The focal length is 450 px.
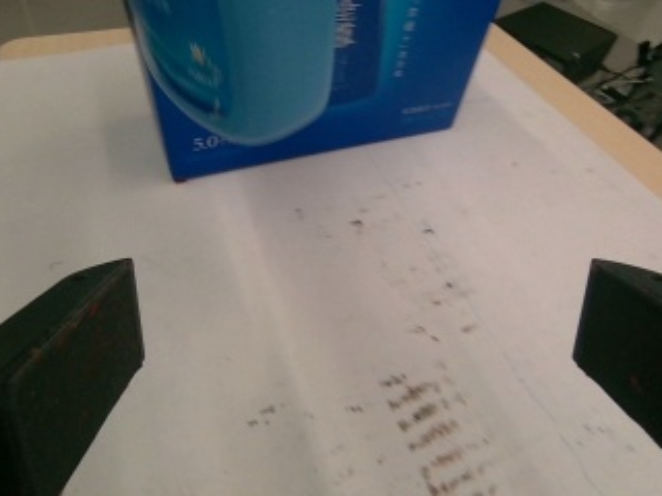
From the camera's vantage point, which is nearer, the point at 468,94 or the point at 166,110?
the point at 166,110

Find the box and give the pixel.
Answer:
[394, 77]

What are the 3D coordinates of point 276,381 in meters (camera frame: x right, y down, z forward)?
(-0.029, 0.071, 0.237)

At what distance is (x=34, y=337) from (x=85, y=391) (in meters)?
0.01

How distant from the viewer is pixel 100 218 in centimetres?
30.0

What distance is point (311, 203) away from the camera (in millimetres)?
326

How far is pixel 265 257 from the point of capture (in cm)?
29.1

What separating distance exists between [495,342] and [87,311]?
0.24m

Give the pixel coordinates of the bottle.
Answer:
(238, 63)

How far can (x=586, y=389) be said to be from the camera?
251mm

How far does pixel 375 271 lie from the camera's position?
291 mm

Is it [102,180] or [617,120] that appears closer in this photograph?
[102,180]

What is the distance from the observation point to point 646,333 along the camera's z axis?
7.9 centimetres

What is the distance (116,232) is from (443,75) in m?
0.27

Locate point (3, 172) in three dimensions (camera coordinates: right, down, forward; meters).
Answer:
(-0.242, -0.056, 0.321)

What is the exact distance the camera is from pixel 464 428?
230 millimetres

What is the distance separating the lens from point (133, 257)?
281 millimetres

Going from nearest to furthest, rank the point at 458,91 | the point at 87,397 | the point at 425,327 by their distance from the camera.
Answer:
the point at 87,397, the point at 425,327, the point at 458,91

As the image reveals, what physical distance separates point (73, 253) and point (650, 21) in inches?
100.96
